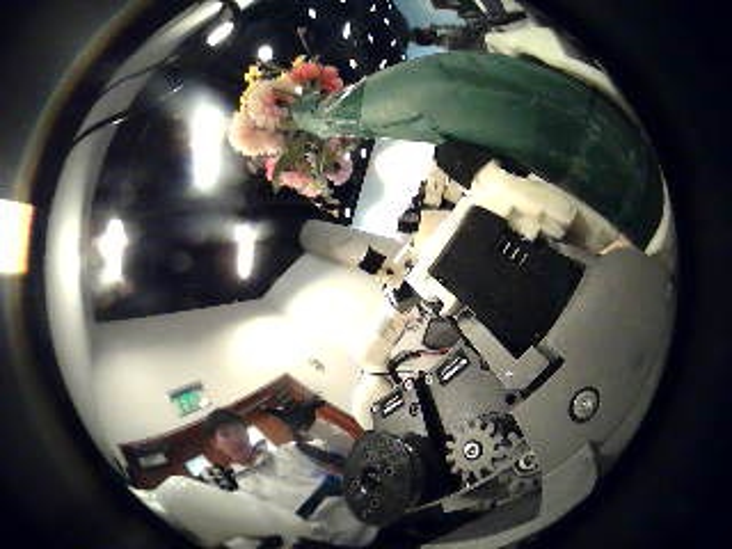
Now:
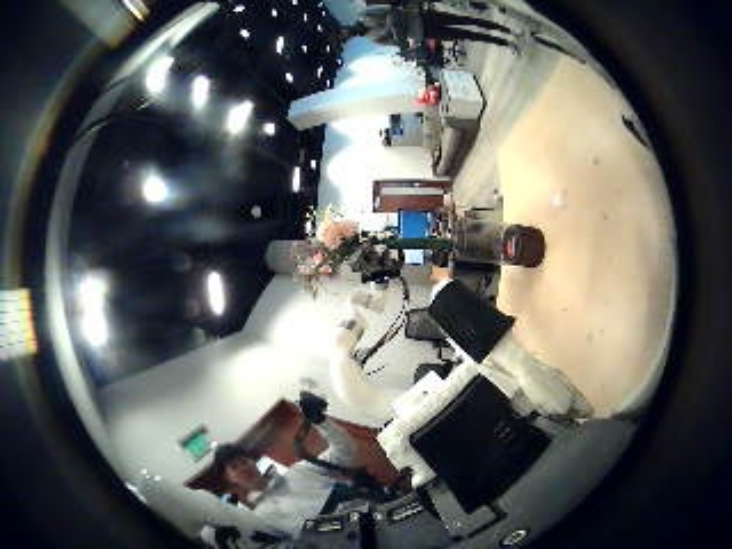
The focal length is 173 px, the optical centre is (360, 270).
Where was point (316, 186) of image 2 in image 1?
[363, 176]
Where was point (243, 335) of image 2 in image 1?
[262, 303]
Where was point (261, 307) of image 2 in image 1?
[286, 281]
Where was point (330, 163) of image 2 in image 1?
[380, 154]
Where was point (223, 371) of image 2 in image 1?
[233, 334]
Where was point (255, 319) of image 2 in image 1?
[277, 290]
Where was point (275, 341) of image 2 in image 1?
[292, 316]
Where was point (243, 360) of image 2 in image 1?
[256, 327]
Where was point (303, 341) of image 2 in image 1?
[319, 323]
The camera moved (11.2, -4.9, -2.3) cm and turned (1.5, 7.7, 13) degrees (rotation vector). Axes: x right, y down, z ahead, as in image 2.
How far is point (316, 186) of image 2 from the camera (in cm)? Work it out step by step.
In image 1: (363, 176)
Lens distortion: small
Corrected for the turn = (363, 176) rotated by (-1.5, -7.7, -13) degrees = (319, 185)
Disparity in x = 319 - 316 = 3 px, too small to triangulate
Depth by eye ≈ 460.6 cm
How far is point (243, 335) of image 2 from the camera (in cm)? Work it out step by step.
In image 1: (262, 303)
Lens distortion: too large to triangulate
Depth by eye ≈ 229.3 cm
